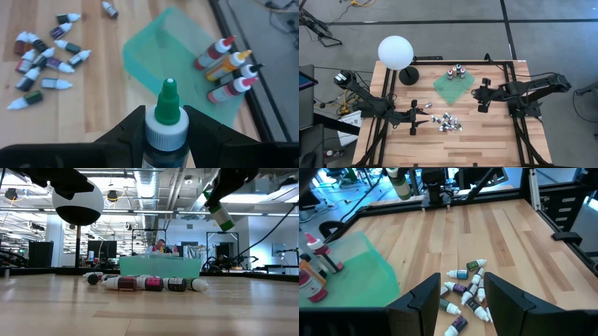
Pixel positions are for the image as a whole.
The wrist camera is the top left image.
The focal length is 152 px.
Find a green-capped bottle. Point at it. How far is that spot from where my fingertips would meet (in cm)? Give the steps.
Where the fingertips would meet: at (164, 110), depth ≈ 10.9 cm
Green-capped bottle: at (167, 122), depth ≈ 8.4 cm
Ahead = object depth - fingertip depth = 8.4 - 10.9 = -2.5 cm
Right of the fingertips ≈ -0.1 cm
Down from the fingertips ≈ 0.2 cm
Total distance = sqrt(ahead^2 + right^2 + down^2) = sqrt((-2.5)^2 + (-0.1)^2 + 0.2^2) = 2.5 cm
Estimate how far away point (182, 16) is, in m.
0.358
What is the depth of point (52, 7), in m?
0.337
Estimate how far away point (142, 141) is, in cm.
8.7
